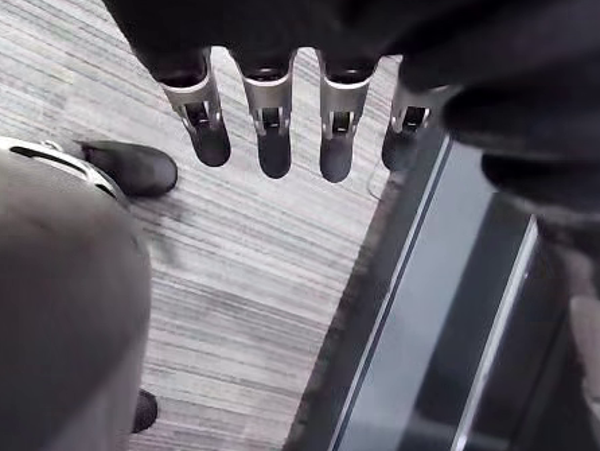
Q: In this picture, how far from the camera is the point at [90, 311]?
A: Estimated at 13.0 centimeters.
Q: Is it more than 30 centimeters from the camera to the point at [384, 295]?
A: Yes
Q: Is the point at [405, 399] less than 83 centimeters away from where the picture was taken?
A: Yes
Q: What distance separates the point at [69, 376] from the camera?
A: It's 11.3 centimeters away.
